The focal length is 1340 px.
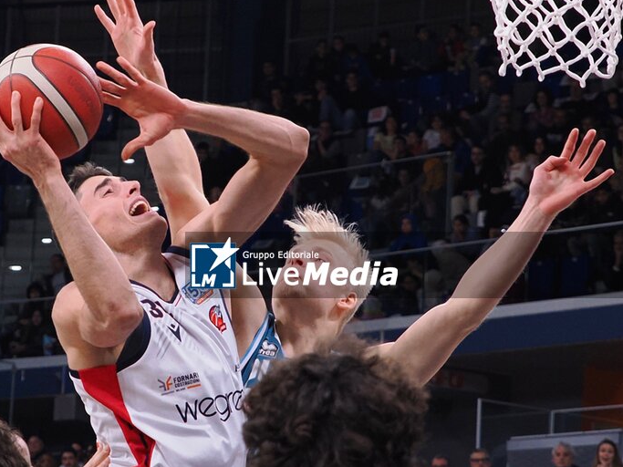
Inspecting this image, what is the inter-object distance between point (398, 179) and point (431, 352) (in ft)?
31.0

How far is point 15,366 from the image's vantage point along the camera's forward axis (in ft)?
47.1

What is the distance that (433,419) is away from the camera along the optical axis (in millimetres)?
16027

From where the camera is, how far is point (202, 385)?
11.5 ft

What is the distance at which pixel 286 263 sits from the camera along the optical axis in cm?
431

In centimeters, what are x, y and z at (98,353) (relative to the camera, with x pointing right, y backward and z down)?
(-55, -347, 31)

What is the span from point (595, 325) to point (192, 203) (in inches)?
380

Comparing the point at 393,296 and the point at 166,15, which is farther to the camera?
the point at 166,15

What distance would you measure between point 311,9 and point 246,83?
1899 mm

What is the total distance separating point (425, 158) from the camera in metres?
12.9

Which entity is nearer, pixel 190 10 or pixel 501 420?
pixel 501 420

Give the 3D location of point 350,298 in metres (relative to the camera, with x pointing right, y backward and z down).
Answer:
(0.12, -4.26, 0.21)

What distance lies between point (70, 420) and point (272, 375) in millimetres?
14412

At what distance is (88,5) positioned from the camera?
69.3 ft

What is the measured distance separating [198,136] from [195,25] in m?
4.72

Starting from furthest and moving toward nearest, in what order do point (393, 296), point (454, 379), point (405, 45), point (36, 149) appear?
point (405, 45), point (454, 379), point (393, 296), point (36, 149)

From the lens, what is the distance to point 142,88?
347 cm

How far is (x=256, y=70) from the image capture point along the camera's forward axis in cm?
1904

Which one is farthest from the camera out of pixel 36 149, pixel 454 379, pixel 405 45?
pixel 405 45

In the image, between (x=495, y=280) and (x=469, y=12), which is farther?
(x=469, y=12)

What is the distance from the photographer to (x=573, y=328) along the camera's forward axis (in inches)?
530

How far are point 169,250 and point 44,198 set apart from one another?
668 mm

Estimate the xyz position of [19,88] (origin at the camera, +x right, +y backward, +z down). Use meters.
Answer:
(-0.78, -3.56, -0.39)
